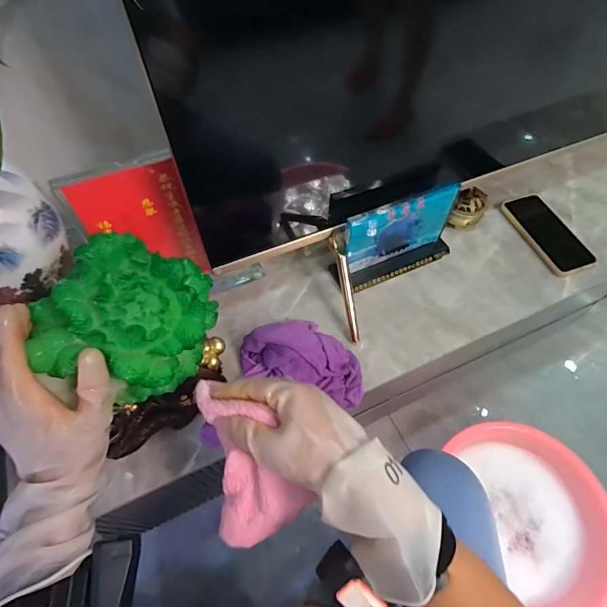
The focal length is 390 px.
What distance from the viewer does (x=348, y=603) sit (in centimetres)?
28.7

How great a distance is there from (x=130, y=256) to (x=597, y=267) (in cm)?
69.1

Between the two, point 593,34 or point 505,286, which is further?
point 593,34

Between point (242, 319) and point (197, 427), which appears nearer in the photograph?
point (197, 427)

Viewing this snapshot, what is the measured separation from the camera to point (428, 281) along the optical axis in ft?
2.06

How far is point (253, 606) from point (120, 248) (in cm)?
69.5

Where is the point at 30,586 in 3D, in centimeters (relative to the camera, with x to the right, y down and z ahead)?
(-19.5, 20.3, 28.2)

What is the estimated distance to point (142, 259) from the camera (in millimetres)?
380

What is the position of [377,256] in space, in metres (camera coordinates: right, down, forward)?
(0.115, -0.074, 0.617)

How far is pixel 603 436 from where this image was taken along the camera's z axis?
2.998ft

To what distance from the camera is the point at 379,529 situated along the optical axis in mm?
262

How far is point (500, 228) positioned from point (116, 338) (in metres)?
0.63

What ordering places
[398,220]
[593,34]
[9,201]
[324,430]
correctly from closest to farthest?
[324,430] → [9,201] → [398,220] → [593,34]

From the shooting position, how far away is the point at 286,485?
0.32m

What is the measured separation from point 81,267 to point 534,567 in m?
0.88

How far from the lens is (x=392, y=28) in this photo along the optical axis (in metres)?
1.41

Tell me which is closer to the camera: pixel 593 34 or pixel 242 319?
pixel 242 319

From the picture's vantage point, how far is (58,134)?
1.618 ft

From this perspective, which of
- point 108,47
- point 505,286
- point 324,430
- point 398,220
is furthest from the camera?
point 505,286

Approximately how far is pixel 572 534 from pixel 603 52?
1.51 meters

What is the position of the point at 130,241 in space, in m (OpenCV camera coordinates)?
(-0.165, -0.059, 0.375)

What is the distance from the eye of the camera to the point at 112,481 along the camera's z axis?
1.543ft

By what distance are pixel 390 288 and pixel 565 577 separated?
59.3 centimetres
